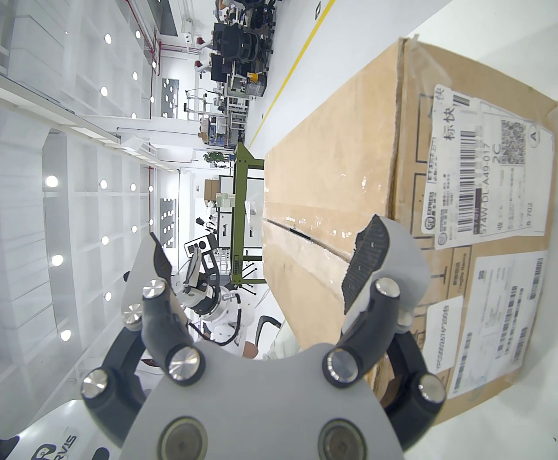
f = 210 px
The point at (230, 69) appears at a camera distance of 339 cm.
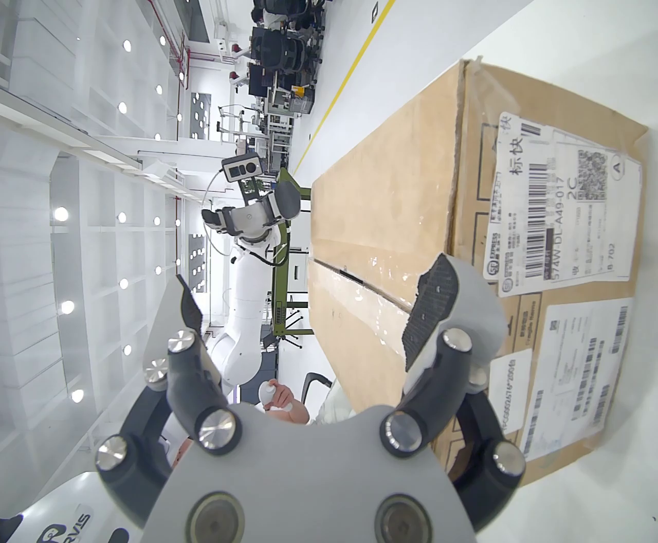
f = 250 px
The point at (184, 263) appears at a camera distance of 666 cm.
